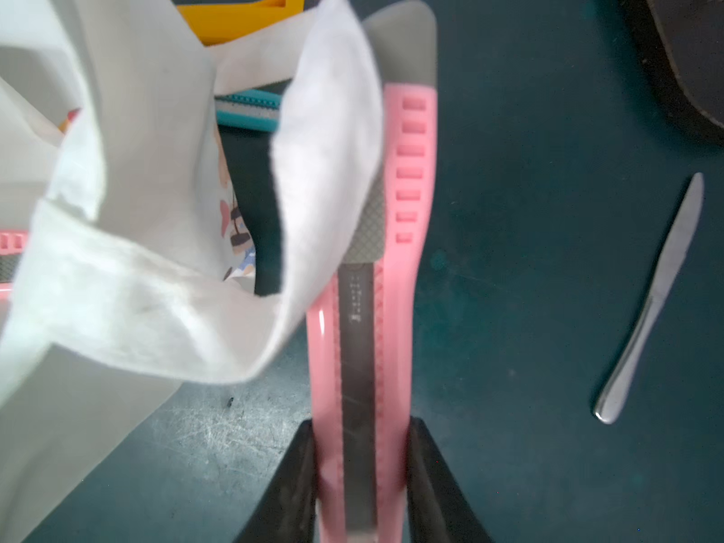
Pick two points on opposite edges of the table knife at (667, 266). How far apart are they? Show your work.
Physical span ≈ 18.9 cm
Edges: (602, 421), (703, 181)
Span in pixels = sqrt((703 - 602)^2 + (421 - 181)^2) = 260 px
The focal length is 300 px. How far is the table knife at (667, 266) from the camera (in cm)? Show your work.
Distance = focal length * physical span / span in pixels = 300 * 18.9 / 260 = 21.8 cm
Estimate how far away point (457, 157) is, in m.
0.236
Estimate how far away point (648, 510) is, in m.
0.227
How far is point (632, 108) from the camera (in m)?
0.237
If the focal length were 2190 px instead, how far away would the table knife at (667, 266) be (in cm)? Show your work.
Distance = focal length * physical span / span in pixels = 2190 * 18.9 / 260 = 159.2 cm
